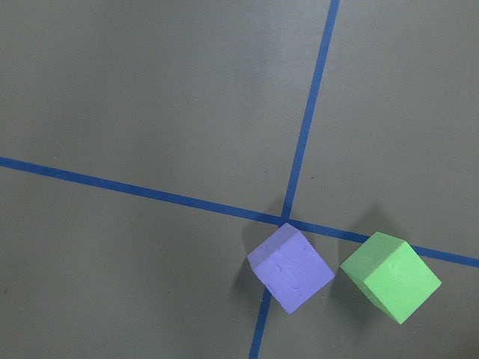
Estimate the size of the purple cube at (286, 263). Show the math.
True span ~ 7.4 cm
Opposite edges: (266, 239), (312, 294)
Span in the image = sqrt((312 - 266)**2 + (294 - 239)**2) = 72 px
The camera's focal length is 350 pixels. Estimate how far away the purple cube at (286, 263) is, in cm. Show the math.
Depth = focal length * true span / span in the image = 350 * 7.4 / 72 = 36.0 cm
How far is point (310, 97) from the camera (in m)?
0.395
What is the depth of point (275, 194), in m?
0.392
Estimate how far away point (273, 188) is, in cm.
39.2
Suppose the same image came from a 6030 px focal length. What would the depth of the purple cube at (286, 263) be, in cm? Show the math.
Depth = focal length * true span / span in the image = 6030 * 7.4 / 72 = 619.8 cm
